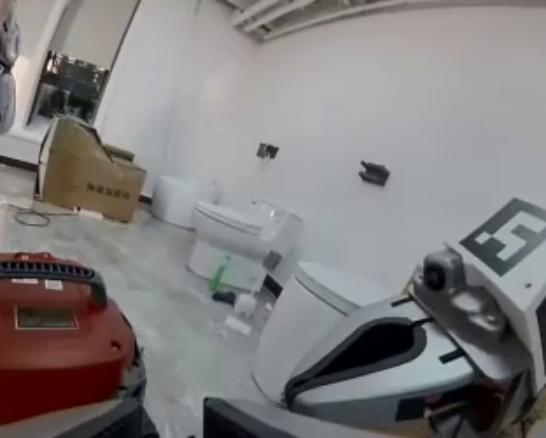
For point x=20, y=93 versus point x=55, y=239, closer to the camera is point x=55, y=239.
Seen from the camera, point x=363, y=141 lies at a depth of 1.95 m.
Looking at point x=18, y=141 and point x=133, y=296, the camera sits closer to point x=133, y=296.
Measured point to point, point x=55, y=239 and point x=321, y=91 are 2.34 m apart.
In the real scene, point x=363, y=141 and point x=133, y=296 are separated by 1.78 m, point to point.
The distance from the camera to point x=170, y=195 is 2.62 m.
